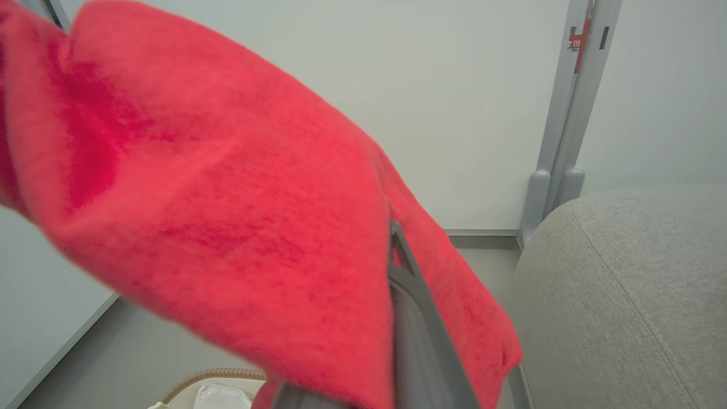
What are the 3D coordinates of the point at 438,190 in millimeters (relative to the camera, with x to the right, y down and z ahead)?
(171, -32, 698)

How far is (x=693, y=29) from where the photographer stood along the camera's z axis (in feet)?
1.531

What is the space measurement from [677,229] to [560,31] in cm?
38.3

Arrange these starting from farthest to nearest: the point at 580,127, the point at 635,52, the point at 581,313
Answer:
the point at 580,127
the point at 635,52
the point at 581,313

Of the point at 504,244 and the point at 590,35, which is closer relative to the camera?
the point at 590,35

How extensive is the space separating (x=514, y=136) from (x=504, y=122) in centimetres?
3.8

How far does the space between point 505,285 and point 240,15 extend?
0.773 meters

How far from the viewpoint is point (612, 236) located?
31.9 centimetres

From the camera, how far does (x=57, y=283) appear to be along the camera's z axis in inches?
22.27

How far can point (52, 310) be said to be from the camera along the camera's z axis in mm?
557

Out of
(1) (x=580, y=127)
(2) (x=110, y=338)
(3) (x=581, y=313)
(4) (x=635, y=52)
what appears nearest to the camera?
(3) (x=581, y=313)

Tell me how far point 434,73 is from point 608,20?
29.1 cm

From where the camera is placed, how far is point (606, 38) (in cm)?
50.0

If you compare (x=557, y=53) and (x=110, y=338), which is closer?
(x=557, y=53)

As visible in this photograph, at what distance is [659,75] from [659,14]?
0.340ft

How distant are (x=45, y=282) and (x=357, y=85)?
69.7 cm

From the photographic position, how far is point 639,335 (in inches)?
9.54

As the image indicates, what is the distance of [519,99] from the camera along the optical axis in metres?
0.569

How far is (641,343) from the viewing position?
23.7cm

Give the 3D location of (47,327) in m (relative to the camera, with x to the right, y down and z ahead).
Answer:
(-0.593, 0.231, 0.546)

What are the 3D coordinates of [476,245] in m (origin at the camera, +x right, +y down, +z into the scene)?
(0.297, 0.109, 0.810)

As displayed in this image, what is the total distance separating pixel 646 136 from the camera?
0.571 metres

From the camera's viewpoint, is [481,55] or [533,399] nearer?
[533,399]
